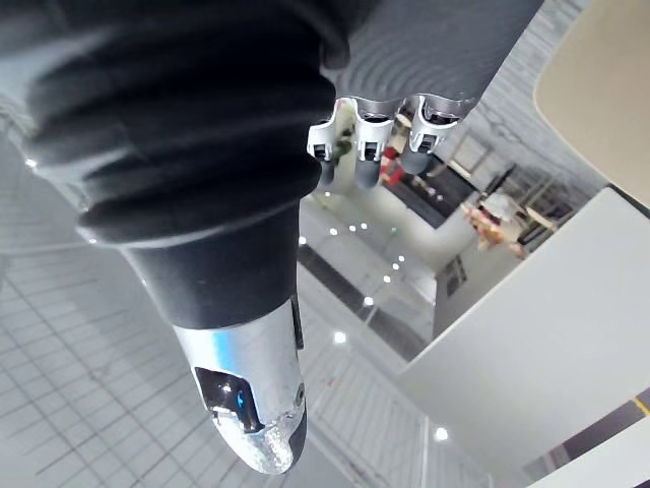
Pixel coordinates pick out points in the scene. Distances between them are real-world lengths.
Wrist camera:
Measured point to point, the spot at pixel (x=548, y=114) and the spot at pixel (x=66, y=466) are 221.3cm apart.
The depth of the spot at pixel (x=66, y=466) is 147.7cm.
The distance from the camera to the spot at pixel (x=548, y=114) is 45.0cm.
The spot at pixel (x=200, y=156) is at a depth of 5.2cm.
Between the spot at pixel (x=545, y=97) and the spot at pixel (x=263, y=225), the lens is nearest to the spot at pixel (x=263, y=225).
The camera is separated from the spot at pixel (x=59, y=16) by 3.7cm.
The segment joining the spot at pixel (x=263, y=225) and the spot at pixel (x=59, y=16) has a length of 4.1cm.
